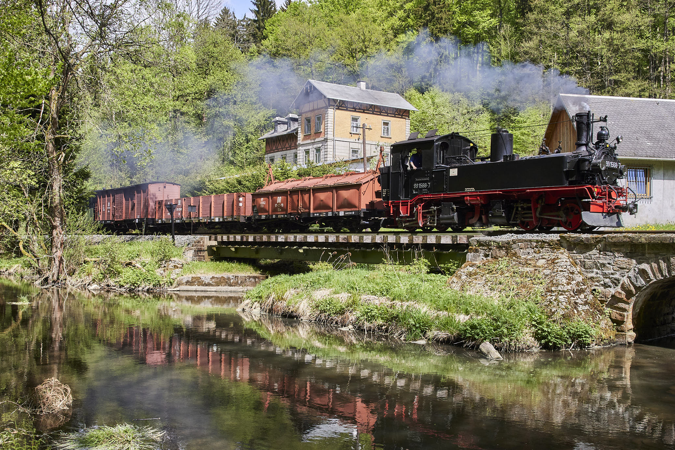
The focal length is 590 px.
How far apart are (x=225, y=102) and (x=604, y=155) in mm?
42917

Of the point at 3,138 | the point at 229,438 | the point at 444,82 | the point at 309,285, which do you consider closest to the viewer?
the point at 229,438

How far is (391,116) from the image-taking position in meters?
48.4

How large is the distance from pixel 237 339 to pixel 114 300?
29.6ft

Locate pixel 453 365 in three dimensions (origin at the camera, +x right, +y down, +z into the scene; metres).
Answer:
(2.21, 2.68, 11.19)

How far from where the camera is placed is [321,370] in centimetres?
1092

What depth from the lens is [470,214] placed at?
17.1 metres

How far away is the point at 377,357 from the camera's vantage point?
12.0 metres

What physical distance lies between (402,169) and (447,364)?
8755 millimetres

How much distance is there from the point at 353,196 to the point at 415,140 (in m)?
3.64

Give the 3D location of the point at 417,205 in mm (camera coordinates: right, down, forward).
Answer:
(2446, -591, 18284)

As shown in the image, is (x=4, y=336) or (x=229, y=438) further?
(x=4, y=336)

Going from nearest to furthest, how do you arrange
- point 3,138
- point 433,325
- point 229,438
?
point 229,438 → point 3,138 → point 433,325

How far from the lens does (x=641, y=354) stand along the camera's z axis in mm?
12067

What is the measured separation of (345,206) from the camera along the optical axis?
2128cm

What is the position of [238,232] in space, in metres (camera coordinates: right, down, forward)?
(-4.65, 0.38, 27.64)

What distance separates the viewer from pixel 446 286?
46.8 feet

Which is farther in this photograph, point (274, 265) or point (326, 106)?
point (326, 106)

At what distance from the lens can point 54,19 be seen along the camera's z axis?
2155 cm

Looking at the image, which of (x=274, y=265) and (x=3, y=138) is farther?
(x=274, y=265)

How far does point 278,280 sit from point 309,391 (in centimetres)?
984

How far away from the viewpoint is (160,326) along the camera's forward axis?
15837 millimetres

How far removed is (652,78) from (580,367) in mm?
35652
